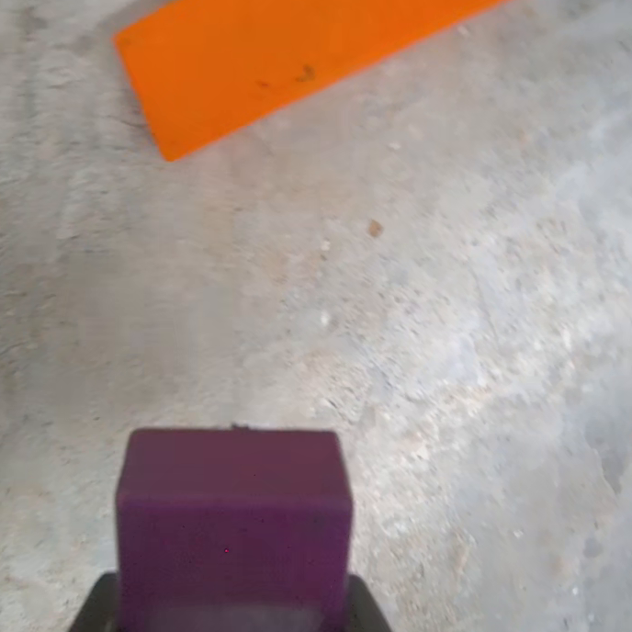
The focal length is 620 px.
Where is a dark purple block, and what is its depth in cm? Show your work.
Location: (234, 506)
Endpoints: (120, 600), (344, 600)
Span in pixels = 344 − 120 = 224 px
Physical span ≈ 2.9 cm
Depth = focal length × physical span / span in pixels = 620 × 2.9 / 224 = 8.0 cm
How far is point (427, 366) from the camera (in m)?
0.15
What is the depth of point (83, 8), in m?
0.14
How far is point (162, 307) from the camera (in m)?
0.15
